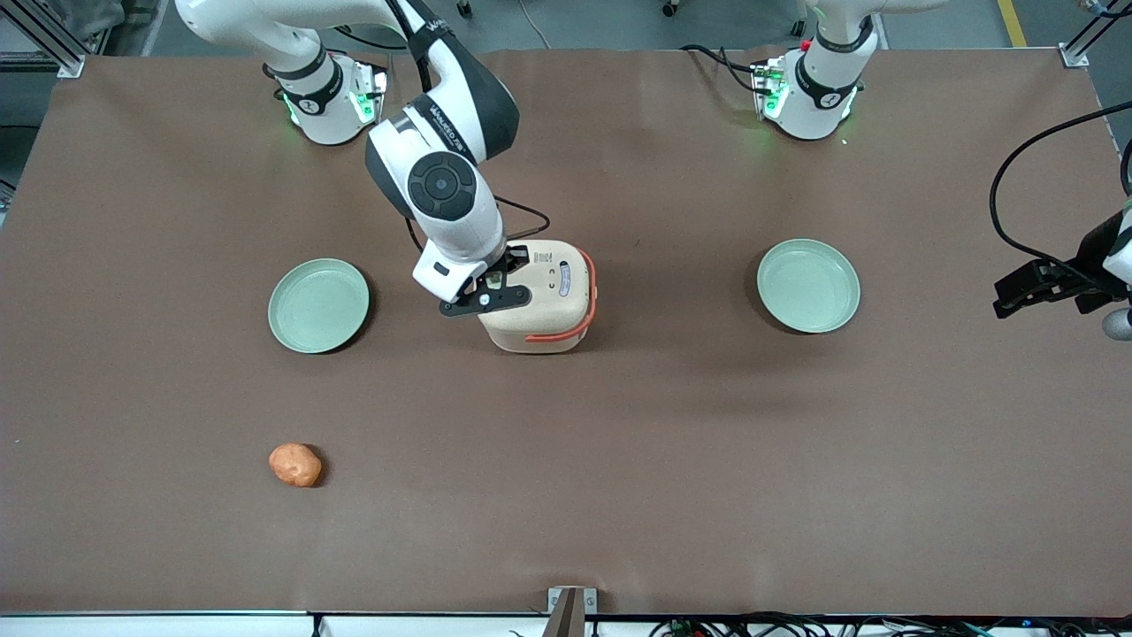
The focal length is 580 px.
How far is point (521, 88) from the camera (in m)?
1.33
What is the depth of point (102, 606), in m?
0.97
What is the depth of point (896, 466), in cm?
103.1
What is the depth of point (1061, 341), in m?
1.10
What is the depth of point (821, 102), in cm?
116.4
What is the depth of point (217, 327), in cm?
114.4
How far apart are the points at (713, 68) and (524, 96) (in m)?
0.44
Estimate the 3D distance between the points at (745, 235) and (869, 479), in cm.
51.3
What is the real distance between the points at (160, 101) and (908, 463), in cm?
174.9
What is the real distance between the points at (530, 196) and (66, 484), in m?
1.01
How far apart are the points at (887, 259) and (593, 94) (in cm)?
72.0
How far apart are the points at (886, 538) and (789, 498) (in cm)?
17.0
